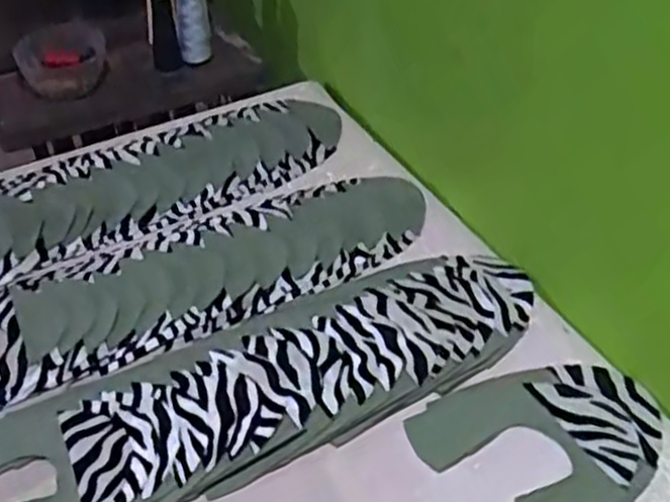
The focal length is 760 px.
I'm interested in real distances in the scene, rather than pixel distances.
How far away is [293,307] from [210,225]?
0.521 feet

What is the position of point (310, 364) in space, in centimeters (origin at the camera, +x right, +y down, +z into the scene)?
(-2.3, 10.1, 68.4)

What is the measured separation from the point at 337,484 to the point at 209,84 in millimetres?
705

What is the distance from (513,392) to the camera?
0.682 meters

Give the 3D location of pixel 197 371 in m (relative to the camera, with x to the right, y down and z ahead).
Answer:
(-0.124, 0.109, 0.679)

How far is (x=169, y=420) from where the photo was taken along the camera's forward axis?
641 millimetres

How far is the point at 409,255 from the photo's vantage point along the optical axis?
0.812 meters

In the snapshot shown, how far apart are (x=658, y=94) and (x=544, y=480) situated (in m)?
0.323

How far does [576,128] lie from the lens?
2.245 ft

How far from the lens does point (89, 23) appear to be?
43.30 inches

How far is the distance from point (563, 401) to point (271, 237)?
33.1cm

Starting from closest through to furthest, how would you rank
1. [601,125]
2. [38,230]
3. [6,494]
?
[6,494]
[601,125]
[38,230]

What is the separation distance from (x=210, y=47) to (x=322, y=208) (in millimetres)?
392

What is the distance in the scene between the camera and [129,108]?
1.055 meters

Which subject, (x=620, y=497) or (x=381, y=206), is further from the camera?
(x=381, y=206)

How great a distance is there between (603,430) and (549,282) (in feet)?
0.568

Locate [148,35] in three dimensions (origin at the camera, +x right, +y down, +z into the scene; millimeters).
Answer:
(-280, -322, 1115)

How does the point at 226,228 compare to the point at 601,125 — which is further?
the point at 226,228

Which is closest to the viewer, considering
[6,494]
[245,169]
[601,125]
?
[6,494]

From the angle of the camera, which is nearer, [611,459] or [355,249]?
[611,459]

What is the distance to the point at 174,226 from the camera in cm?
83.4

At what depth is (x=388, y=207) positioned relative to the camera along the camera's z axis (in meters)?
0.867

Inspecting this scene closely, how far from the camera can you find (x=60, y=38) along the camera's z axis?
1116 mm
